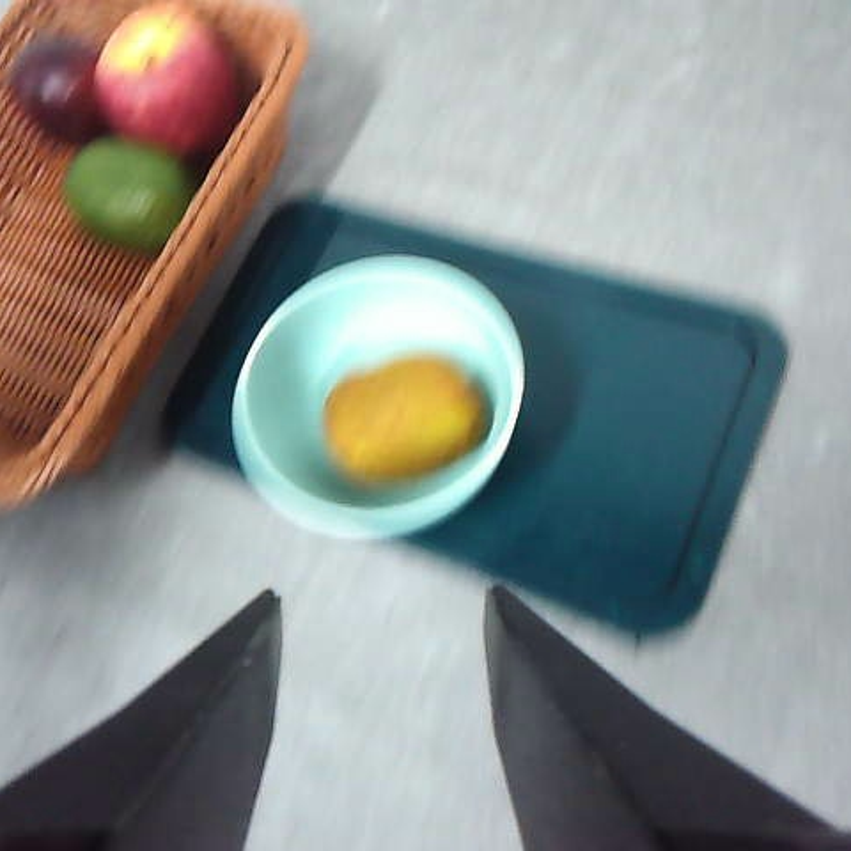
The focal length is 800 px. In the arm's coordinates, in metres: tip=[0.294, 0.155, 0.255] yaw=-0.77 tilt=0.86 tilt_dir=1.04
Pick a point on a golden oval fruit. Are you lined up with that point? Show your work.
Golden oval fruit: pixel (130, 194)
Spot straight below the gripper: (527, 744)
Offset right in the image ≈ -0.169 m
Offset up in the image ≈ 0.250 m
Image right, in the arm's axes = (cos(yaw), sin(yaw)) = (cos(-0.77), sin(-0.77)) = (0.718, -0.696)
Image up, in the arm's axes = (-sin(yaw), cos(yaw)) = (0.696, 0.718)
Move = offset right × image right + offset up × image up = -0.169 × (0.718, -0.696) + 0.250 × (0.696, 0.718) = (0.053, 0.297) m
Goal = tip + move = (0.294, 0.155) + (0.053, 0.297) = (0.347, 0.452) m
Distance to move = √(0.053² + 0.297²) = 0.302 m
Lined up (within 0.02 m)? 0.302 ≥ 0.02, so no
